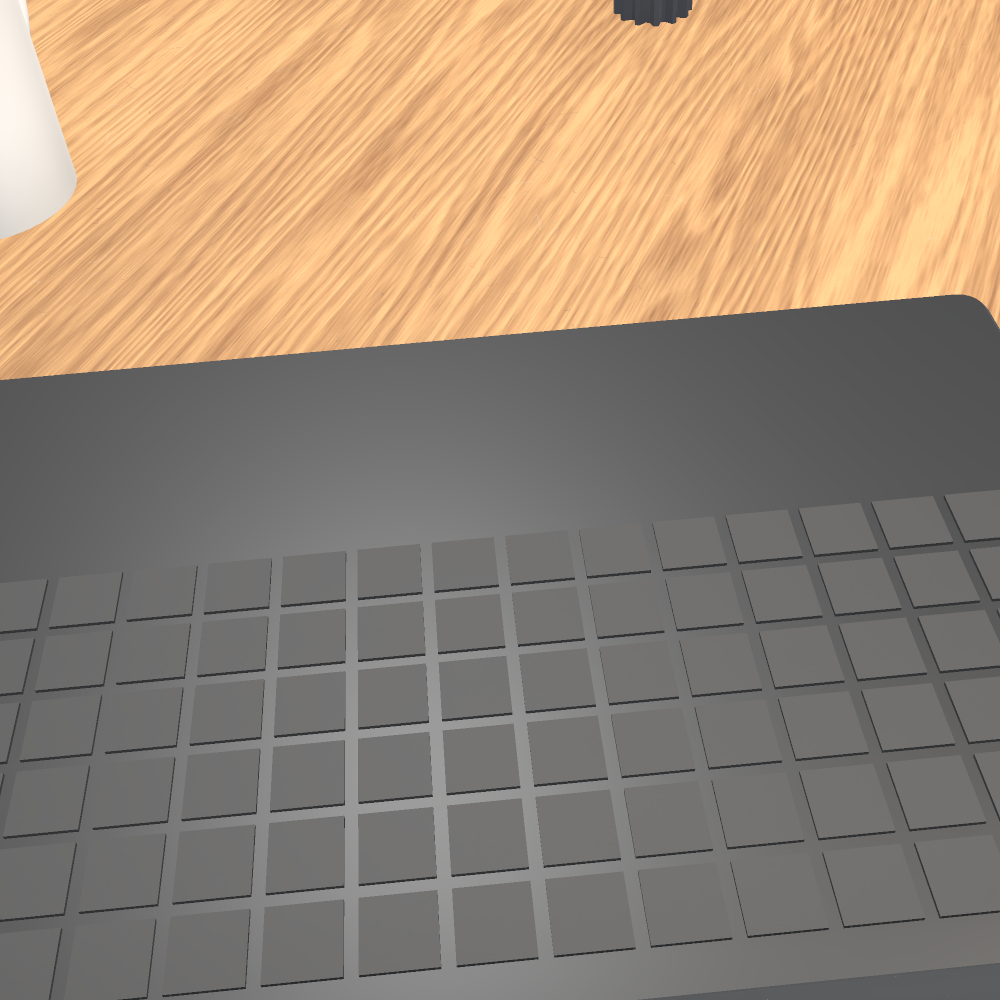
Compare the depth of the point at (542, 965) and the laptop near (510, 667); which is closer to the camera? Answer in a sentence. It looks like the point at (542, 965) is nearer.
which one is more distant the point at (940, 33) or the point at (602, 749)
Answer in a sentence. The more distant is the point at (940, 33).
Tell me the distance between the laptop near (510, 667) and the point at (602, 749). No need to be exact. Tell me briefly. Estimated: 3 cm.
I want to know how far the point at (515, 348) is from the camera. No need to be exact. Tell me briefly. 37 cm.
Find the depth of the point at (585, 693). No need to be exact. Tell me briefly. 28 cm from the camera.
